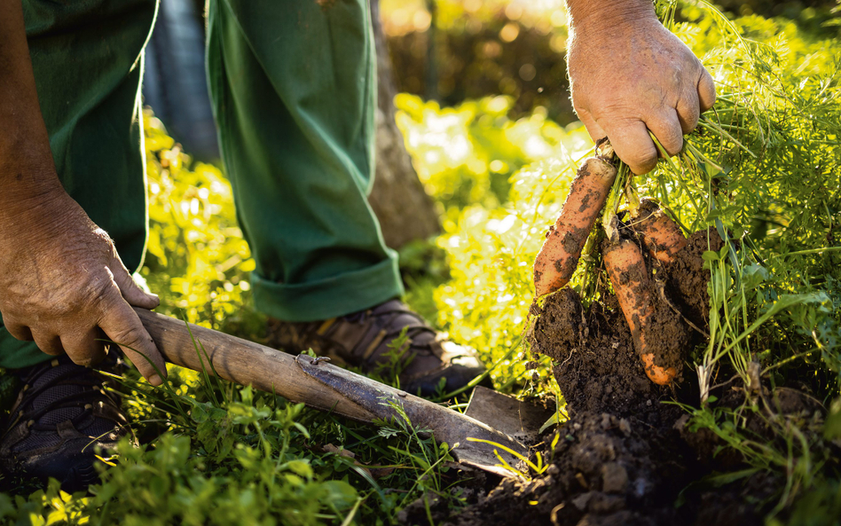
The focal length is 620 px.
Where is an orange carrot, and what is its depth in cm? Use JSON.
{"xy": [636, 302], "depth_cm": 53.7}
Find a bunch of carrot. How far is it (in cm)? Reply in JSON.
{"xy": [614, 255], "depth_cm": 54.9}
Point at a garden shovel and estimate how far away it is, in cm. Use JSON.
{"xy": [348, 393], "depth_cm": 56.7}
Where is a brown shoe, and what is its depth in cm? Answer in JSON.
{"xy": [377, 342], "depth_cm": 75.8}
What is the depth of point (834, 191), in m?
0.576
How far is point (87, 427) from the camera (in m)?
0.599
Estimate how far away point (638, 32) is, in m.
0.524
